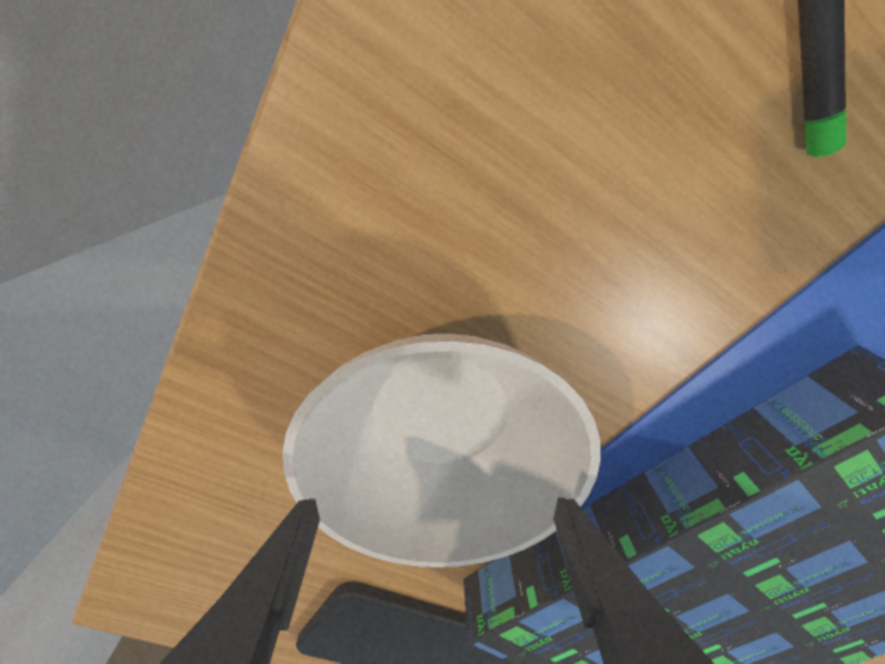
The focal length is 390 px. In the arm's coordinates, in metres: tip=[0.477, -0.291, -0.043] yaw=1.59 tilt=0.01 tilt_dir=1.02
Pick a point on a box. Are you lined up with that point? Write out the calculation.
Box: pixel (732, 538)
Going straight down, the gripper lands at: (436, 416)
Gap right in the picture ≈ 0.114 m
Gap up in the picture ≈ -0.038 m
Picture right, in the arm's axes = (cos(yaw), sin(yaw)) = (cos(1.59), sin(1.59)) = (-0.019, 1.000)
Picture up, in the arm's axes = (-sin(yaw), cos(yaw)) = (-1.000, -0.019)
Move = gap right * picture right + gap up * picture up = 0.114 * (-0.019, 1.000) + (-0.038) * (-1.000, -0.019) = (0.036, 0.115) m
Goal = tip + move = (0.477, -0.291) + (0.036, 0.115) = (0.513, -0.176) m
Length of the move = sqrt(0.036^2 + 0.115^2) = 0.121 m
Lined up (within 0.02 m)? 0.121 >= 0.02, so no
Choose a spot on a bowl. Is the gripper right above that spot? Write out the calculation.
Bowl: pixel (441, 451)
Going straight down, the gripper lands at: (436, 416)
Gap right in the picture ≈ 0.003 m
Gap up in the picture ≈ -0.019 m
Picture right, in the arm's axes = (cos(yaw), sin(yaw)) = (cos(1.59), sin(1.59)) = (-0.019, 1.000)
Picture up, in the arm's axes = (-sin(yaw), cos(yaw)) = (-1.000, -0.019)
Move = gap right * picture right + gap up * picture up = 0.003 * (-0.019, 1.000) + (-0.019) * (-1.000, -0.019) = (0.019, 0.003) m
Goal = tip + move = (0.477, -0.291) + (0.019, 0.003) = (0.496, -0.288) m
Length of the move = sqrt(0.019^2 + 0.003^2) = 0.019 m
Lined up (within 0.02 m)? 0.019 < 0.02, so yes
